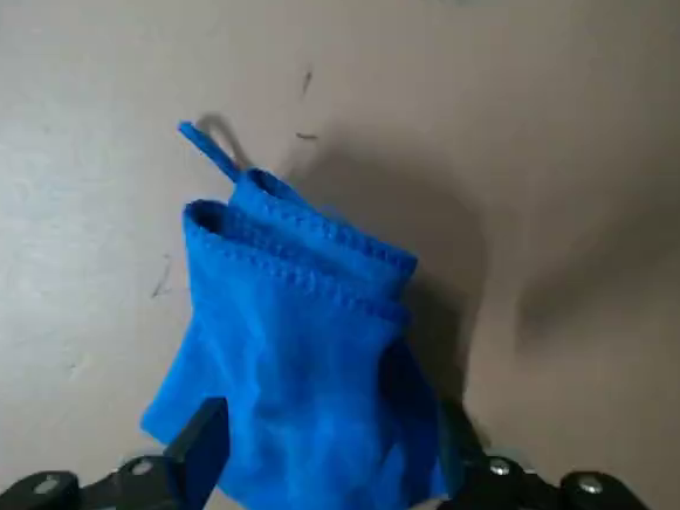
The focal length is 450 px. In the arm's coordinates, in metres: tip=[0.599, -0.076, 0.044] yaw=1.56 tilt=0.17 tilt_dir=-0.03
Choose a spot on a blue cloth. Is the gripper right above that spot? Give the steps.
Blue cloth: pixel (290, 357)
Going straight down, the gripper lands at: (336, 410)
Offset right in the picture ≈ -0.012 m
Offset up in the picture ≈ 0.026 m
Picture right, in the arm's axes = (cos(yaw), sin(yaw)) = (cos(1.56), sin(1.56)) = (0.011, 1.000)
Picture up, in the arm's axes = (-sin(yaw), cos(yaw)) = (-1.000, 0.011)
Move = offset right × picture right + offset up × picture up = -0.012 × (0.011, 1.000) + 0.026 × (-1.000, 0.011) = (-0.026, -0.012) m
Target = tip + move = (0.599, -0.076) + (-0.026, -0.012) = (0.573, -0.088) m
Distance to move = √((-0.026)² + (-0.012)²) = 0.029 m
Lined up (within 0.02 m)? 0.029 ≥ 0.02, so no
